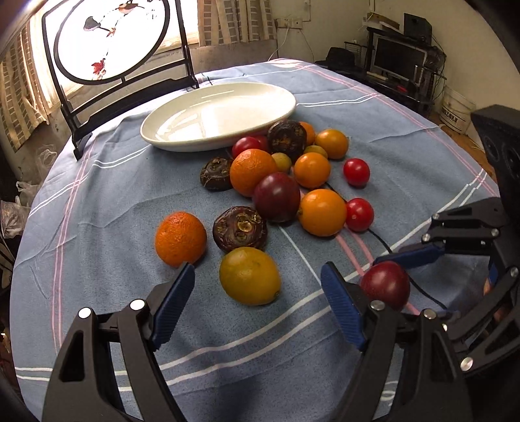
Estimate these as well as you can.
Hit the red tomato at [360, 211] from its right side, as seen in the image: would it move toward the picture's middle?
yes
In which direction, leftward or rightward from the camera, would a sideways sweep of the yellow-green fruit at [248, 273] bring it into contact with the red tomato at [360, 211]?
rightward
